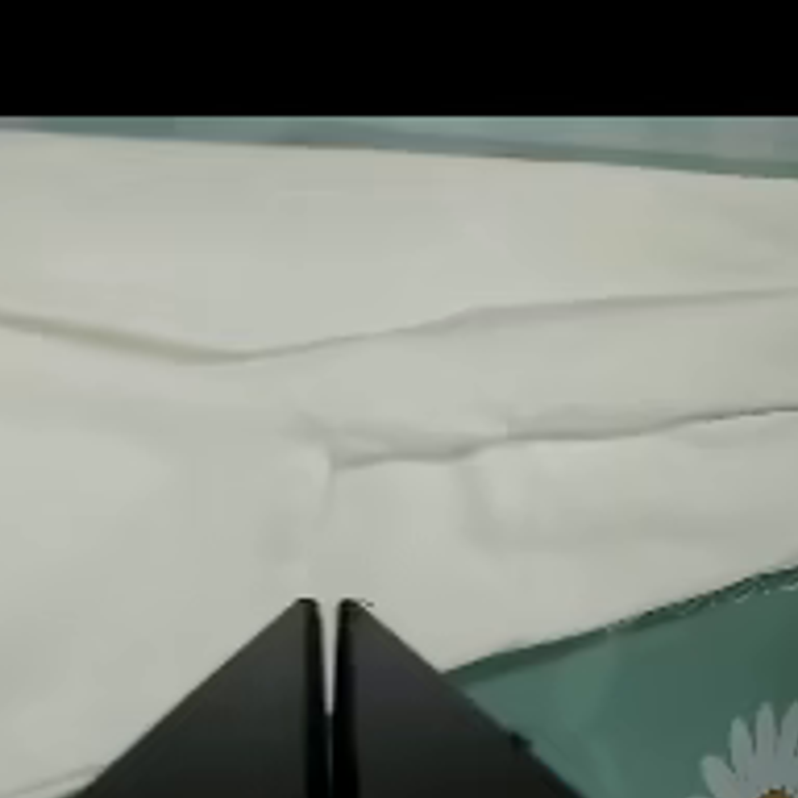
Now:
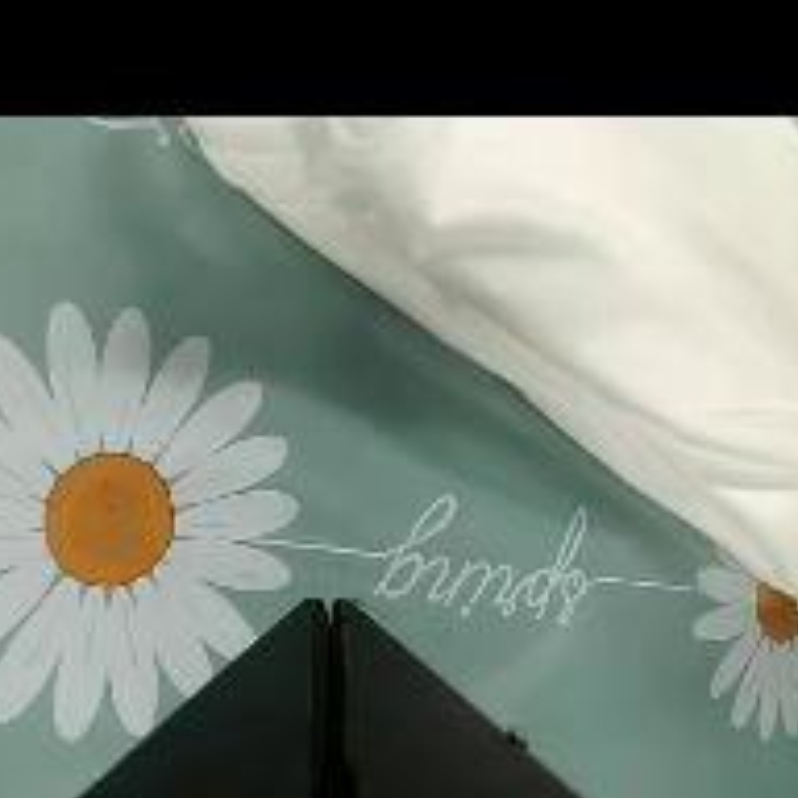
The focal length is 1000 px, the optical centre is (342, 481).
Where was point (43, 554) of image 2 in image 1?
out of view
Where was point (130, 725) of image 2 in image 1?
out of view
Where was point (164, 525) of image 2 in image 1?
out of view
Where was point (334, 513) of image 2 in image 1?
out of view
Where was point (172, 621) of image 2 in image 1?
out of view
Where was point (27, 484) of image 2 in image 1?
out of view
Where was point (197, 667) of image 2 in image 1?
out of view
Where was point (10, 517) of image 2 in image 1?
out of view
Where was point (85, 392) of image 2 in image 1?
out of view
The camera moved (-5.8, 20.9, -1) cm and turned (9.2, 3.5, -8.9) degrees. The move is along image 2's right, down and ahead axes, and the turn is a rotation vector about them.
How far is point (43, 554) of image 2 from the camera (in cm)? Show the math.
In image 1: out of view, so can't triangulate
Depth ≈ 26.9 cm
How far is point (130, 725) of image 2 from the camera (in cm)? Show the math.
In image 1: out of view, so can't triangulate
Depth ≈ 28.3 cm
